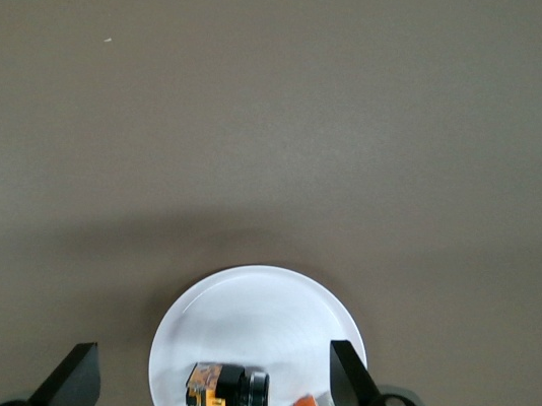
Q: In this picture, the white plate near 268,318 is left of the gripper or right?
Options: right | left
A: right
Q: From the camera, how far is the white plate near 268,318?
Options: 233 mm | 343 mm | 107 mm | 157 mm
A: 343 mm
